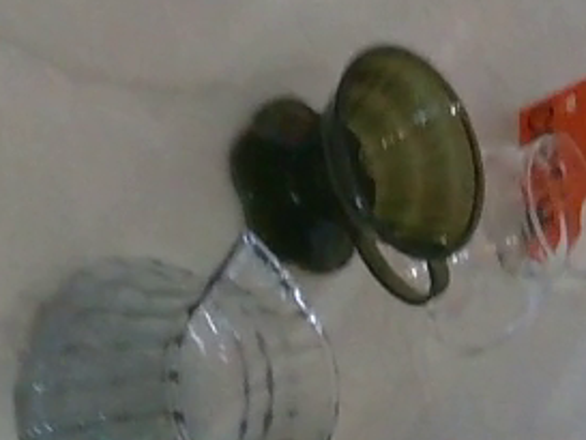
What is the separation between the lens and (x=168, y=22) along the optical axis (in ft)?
1.39

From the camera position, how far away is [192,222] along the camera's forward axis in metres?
0.41

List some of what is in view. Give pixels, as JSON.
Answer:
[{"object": "olive-green glass dripper", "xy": [402, 168]}]

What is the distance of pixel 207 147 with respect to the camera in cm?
42.7

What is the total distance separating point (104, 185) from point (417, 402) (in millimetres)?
228

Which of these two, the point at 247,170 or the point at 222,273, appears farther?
the point at 247,170

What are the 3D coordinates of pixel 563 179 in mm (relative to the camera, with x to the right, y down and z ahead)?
(175, -28, 574)

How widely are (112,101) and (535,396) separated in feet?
1.15

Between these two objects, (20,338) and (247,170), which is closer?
(20,338)

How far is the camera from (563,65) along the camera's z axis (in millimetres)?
712

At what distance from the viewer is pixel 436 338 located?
0.52 metres

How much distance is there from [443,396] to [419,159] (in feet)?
0.49

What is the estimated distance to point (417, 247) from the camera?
0.40 metres

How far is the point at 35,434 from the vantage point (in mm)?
311

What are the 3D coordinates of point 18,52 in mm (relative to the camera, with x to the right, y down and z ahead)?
(-122, -74, 360)

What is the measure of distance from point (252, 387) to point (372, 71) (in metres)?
0.16

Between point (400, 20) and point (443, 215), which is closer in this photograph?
point (443, 215)

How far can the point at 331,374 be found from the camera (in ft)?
1.04
